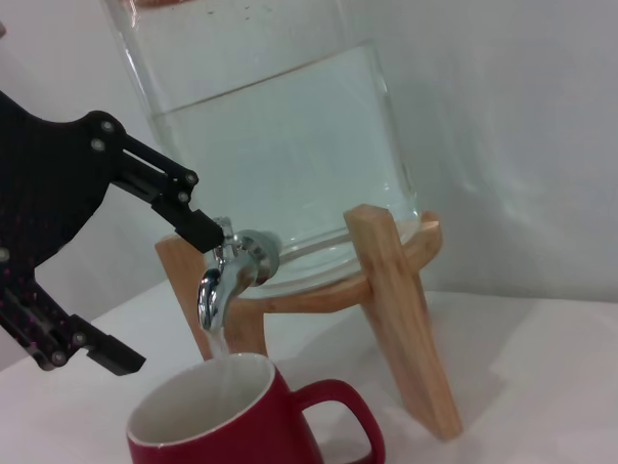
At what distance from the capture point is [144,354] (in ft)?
2.154

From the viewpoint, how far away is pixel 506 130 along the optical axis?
451mm

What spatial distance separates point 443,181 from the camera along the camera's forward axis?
0.508 m

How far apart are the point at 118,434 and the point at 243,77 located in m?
0.322

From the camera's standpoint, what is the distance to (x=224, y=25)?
340 mm

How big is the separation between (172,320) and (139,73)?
1.402 feet

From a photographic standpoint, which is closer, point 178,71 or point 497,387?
point 178,71

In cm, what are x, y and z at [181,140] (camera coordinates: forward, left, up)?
(36.6, 7.5, 5.4)

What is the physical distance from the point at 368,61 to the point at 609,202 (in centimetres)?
19.6

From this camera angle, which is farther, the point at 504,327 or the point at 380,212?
the point at 504,327

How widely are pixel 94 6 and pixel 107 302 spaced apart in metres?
0.497

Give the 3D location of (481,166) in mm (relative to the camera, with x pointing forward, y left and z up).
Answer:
(479, -133, 51)

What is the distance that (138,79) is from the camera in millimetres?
363

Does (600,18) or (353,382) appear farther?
(353,382)

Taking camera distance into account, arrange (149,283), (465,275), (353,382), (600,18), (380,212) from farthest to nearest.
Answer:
(149,283) → (465,275) → (353,382) → (600,18) → (380,212)

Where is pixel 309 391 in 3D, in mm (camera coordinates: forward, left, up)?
(319, 0, -82)

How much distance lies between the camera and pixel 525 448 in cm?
33.8

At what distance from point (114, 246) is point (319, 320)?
18.97 inches

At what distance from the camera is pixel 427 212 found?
435 mm

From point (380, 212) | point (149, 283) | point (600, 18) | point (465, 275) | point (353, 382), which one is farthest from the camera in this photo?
point (149, 283)

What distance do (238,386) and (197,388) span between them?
0.90 inches

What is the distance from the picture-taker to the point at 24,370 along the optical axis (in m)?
0.734

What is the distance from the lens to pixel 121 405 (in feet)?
1.837
